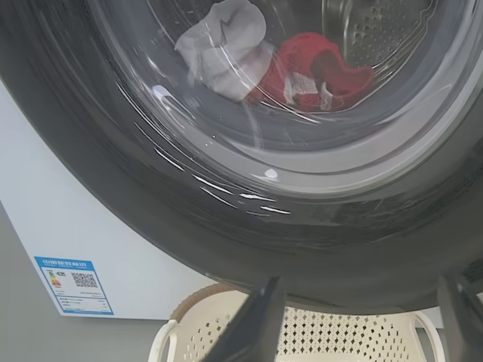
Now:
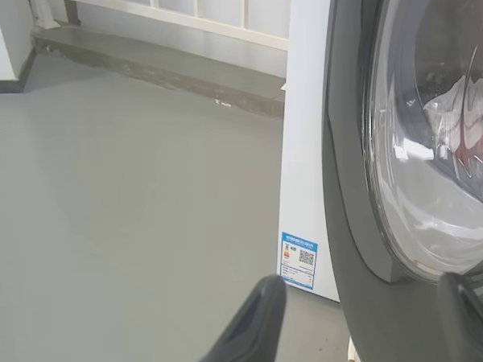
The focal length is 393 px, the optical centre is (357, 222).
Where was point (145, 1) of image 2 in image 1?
out of view
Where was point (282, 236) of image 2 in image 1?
[36, 261]
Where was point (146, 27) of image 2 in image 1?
out of view
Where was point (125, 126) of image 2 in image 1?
out of view
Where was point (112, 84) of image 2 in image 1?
out of view
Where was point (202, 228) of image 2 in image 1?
out of view
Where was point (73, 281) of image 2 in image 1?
out of view
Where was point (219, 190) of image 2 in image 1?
out of view
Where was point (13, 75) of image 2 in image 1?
out of view
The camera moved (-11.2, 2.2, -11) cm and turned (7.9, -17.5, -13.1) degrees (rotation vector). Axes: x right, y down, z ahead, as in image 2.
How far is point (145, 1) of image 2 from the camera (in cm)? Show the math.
Match in image 1: out of view, so can't triangulate
Depth by eye ≈ 115.6 cm
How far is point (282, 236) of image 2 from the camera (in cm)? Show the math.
Match in image 1: (36, 261)
Lens distortion: too large to triangulate
Depth by eye ≈ 66.7 cm
